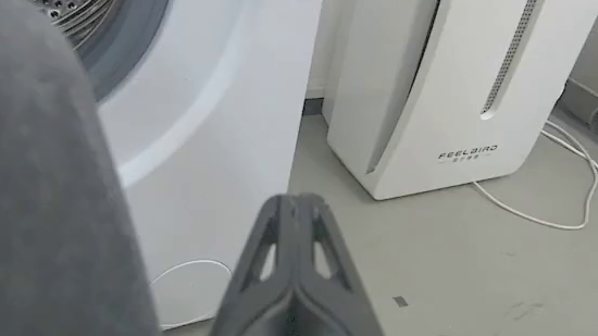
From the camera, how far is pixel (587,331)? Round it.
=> 0.81 meters.
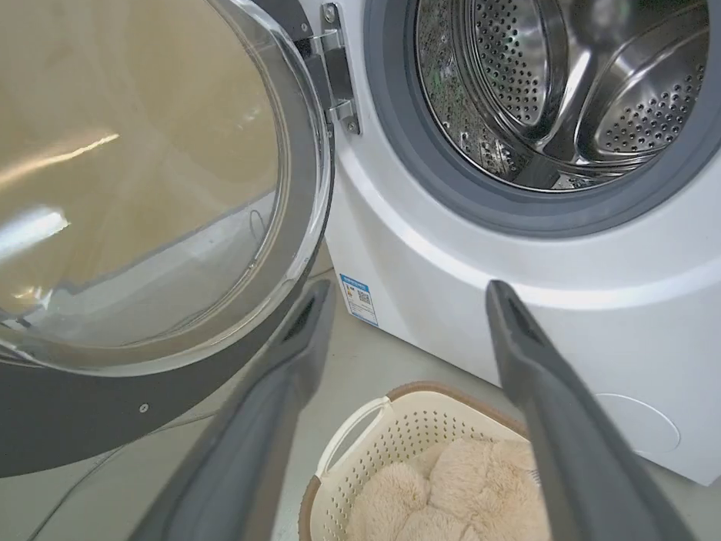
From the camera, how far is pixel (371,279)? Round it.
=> 0.63 meters.
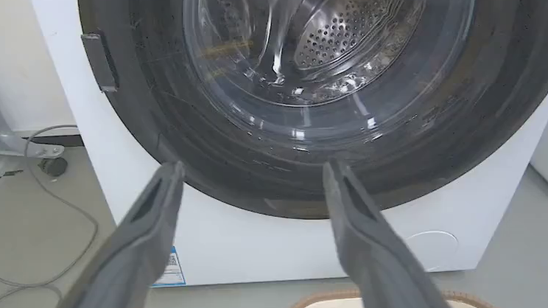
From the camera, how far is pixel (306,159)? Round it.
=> 0.48 meters.
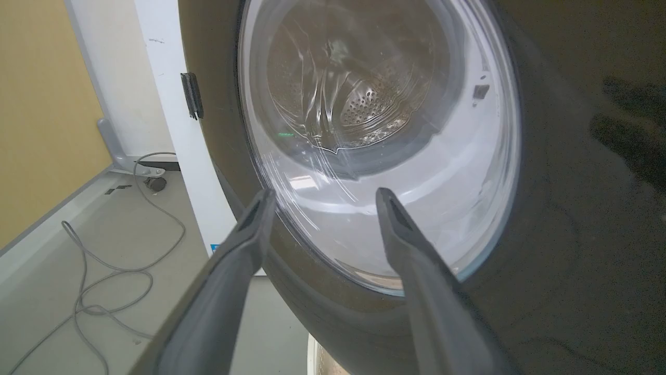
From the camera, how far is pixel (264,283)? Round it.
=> 0.64 meters.
